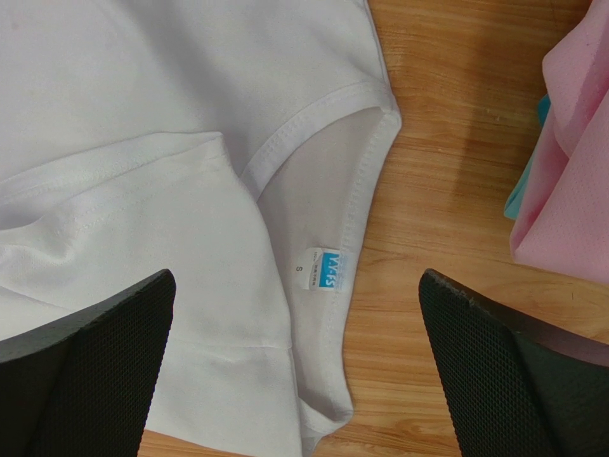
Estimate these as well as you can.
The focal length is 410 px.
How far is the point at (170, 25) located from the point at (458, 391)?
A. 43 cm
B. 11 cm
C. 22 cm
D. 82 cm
C
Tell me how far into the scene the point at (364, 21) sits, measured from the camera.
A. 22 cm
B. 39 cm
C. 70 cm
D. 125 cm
A
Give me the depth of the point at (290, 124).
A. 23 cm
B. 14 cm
A
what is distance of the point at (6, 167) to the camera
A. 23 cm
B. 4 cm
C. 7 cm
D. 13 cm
A
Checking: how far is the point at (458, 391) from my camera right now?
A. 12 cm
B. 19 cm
A
